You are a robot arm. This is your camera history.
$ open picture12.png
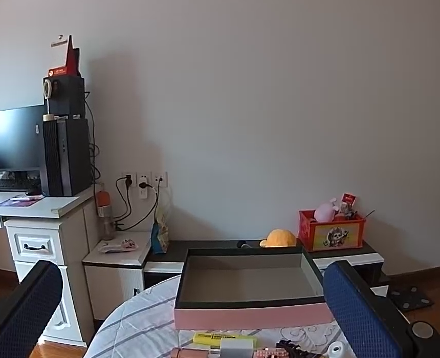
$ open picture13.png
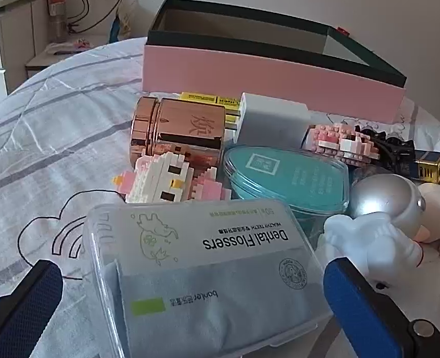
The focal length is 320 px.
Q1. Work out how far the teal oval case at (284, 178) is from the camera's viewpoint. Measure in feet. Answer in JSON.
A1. {"value_ft": 0.5}

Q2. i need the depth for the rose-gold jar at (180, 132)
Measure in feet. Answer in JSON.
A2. {"value_ft": 0.6}

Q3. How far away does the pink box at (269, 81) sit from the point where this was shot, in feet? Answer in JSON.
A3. {"value_ft": 1.0}

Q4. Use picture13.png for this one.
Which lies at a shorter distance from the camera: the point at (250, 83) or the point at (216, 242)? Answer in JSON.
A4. {"value": "point at (216, 242)"}

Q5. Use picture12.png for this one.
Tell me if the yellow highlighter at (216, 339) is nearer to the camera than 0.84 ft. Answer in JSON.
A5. {"value": false}

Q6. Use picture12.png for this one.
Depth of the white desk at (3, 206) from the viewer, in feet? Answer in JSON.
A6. {"value_ft": 3.8}

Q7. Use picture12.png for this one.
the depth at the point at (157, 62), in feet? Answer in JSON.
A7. {"value_ft": 5.2}

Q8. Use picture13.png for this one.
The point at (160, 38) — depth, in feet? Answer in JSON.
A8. {"value_ft": 0.8}

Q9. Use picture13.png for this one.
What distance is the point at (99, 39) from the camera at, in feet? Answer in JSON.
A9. {"value_ft": 3.9}

